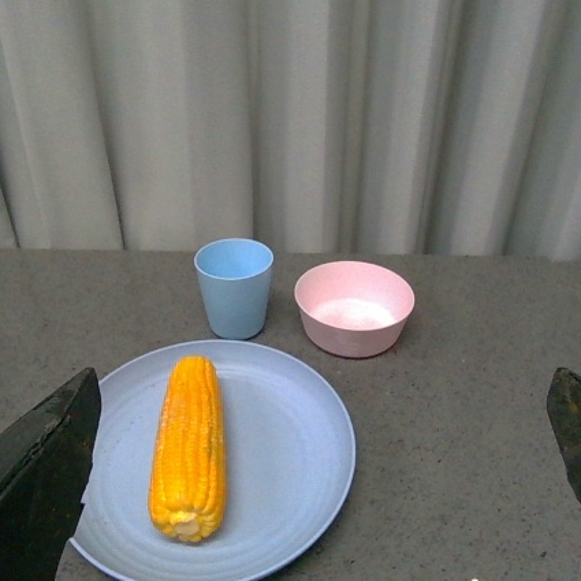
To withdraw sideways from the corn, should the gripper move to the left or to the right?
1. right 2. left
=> 1
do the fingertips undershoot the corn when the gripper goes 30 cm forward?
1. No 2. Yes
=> 1
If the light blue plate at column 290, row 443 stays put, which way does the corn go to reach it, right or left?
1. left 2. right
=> 2
